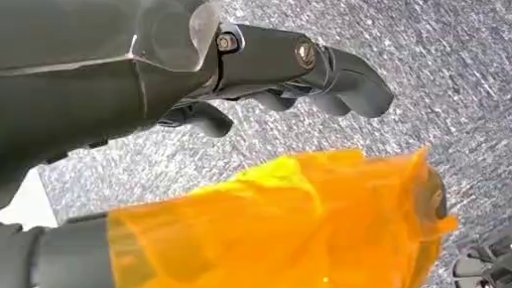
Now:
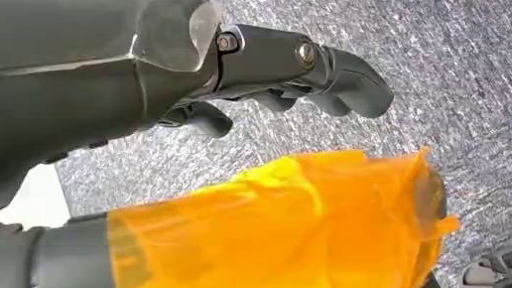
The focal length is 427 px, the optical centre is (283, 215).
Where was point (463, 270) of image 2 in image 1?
[453, 263]
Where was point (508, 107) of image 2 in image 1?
[483, 101]
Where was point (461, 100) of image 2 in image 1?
[438, 98]
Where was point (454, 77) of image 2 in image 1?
[429, 76]
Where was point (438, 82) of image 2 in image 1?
[414, 82]
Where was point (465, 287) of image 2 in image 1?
[456, 279]
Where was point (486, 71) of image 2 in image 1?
[459, 67]
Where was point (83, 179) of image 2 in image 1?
[76, 201]
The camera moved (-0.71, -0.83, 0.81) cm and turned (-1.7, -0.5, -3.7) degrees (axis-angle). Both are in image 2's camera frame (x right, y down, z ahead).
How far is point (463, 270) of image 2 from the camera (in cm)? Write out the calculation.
In image 1: (453, 263)
Lens distortion: small
Corrected for the turn = (453, 263) rotated by (1.7, 0.5, 3.7) degrees = (454, 261)
Parallax in x = 454 - 463 = -9 px, too small to triangulate
Depth: about 43.4 cm
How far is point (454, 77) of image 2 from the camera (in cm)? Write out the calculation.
In image 1: (429, 76)
Lens distortion: small
Corrected for the turn = (429, 76) rotated by (1.7, 0.5, 3.7) degrees = (444, 71)
Parallax in x = 444 - 454 = -10 px
Pixels from centre = 444 - 283 = 161 px
Depth = (focal length * move right - pixels from centre * move ahead) / parallax = (427 * (-0.71) - 161 * 0.81) / (-10) = (-303.17 - 130.41) / (-10) = -433.58 / (-10) = 43.4 cm
